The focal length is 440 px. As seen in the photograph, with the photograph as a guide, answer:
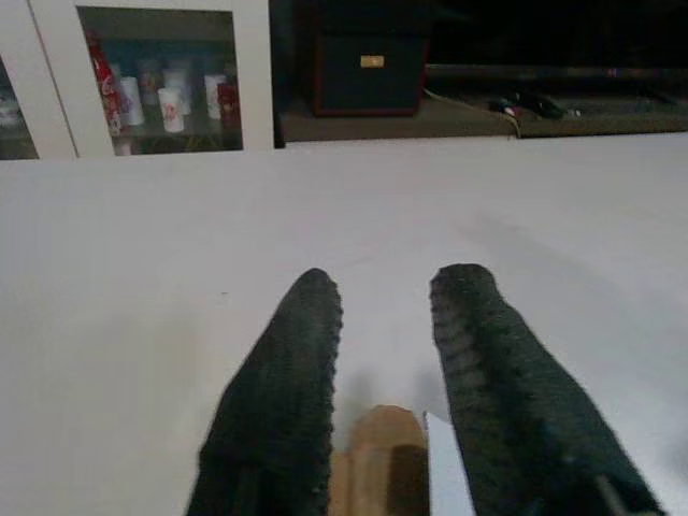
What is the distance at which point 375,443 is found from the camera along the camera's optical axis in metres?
0.170

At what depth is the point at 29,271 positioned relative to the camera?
11.50 inches

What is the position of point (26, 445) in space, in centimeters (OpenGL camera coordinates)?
(-14.0, -8.0, -19.2)

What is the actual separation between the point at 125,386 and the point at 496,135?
973 millimetres

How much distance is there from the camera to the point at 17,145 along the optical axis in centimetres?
82.5

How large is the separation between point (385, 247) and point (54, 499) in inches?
9.59

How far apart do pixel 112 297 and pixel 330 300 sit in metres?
0.232

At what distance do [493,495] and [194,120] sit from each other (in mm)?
949

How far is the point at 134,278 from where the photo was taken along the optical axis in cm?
29.2

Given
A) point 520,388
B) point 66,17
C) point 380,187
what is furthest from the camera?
point 66,17

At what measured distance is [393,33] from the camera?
2.816 ft

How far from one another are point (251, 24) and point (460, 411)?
2.765 ft

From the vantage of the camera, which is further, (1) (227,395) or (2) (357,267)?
(2) (357,267)

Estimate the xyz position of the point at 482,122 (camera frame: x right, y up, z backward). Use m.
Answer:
(0.310, 0.315, -0.980)

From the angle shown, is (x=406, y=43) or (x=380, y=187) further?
(x=406, y=43)

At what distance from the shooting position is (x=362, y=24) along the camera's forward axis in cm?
83.5

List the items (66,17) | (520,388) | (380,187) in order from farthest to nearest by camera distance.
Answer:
(66,17), (380,187), (520,388)

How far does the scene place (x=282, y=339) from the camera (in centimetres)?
7.2

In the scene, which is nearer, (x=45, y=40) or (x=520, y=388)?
(x=520, y=388)

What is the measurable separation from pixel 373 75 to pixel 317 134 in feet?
0.557

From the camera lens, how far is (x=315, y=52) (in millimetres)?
848

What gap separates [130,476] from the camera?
7.22 inches

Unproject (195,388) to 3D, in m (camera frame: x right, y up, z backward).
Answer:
(-0.076, -0.065, -0.223)
